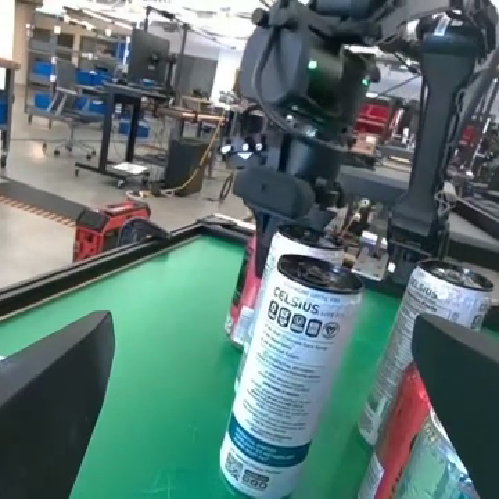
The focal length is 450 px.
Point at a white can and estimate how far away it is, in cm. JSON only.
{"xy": [308, 311], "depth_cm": 24.4}
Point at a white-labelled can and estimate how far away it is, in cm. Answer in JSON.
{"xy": [447, 290], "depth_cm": 29.8}
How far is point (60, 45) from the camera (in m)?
4.485
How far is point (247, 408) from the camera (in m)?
0.275
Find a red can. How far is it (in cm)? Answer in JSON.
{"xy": [246, 291], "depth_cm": 43.1}
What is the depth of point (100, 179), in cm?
387.9
